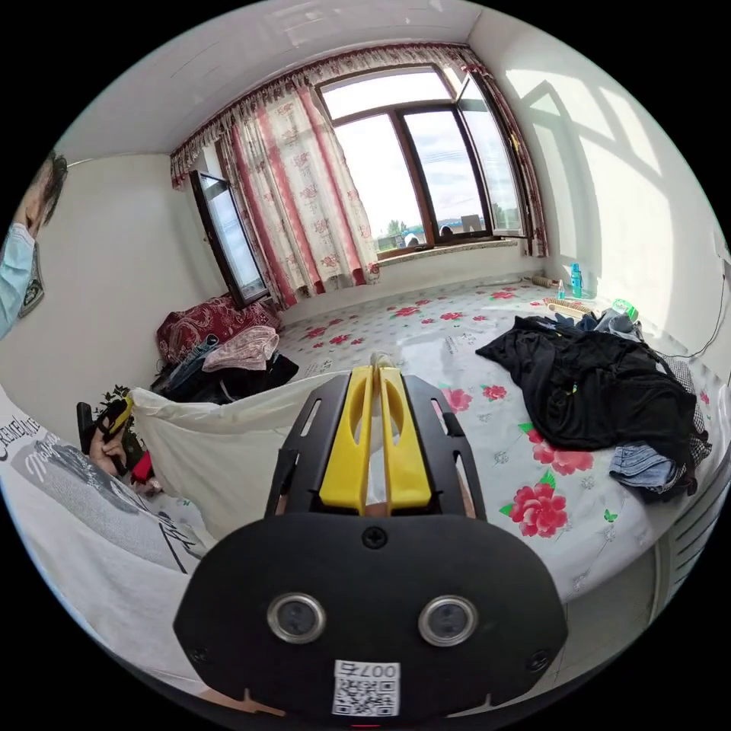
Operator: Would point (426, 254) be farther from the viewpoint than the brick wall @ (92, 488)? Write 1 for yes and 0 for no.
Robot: Can't see any brick wall.
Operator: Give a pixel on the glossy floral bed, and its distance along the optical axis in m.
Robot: (488, 334), 1.0 m
